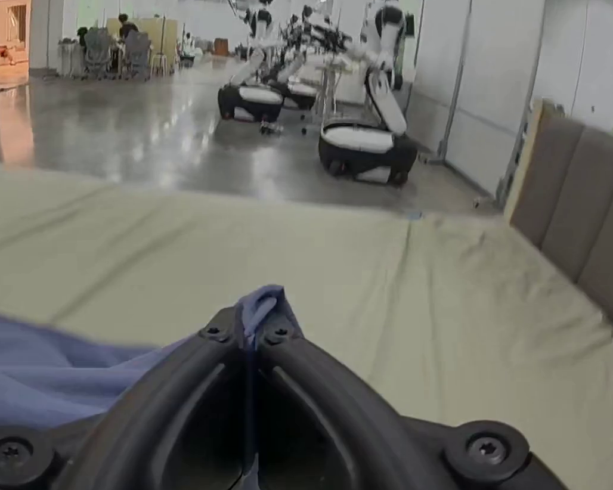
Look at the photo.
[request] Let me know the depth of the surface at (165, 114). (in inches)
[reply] 136.2 inches
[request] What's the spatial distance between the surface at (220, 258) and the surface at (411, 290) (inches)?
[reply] 13.3 inches
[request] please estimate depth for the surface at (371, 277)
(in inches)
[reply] 24.1 inches
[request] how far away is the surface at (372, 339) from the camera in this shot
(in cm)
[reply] 47.8 centimeters
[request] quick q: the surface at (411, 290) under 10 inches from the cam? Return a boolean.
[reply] false
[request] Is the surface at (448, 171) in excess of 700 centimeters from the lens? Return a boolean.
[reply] false
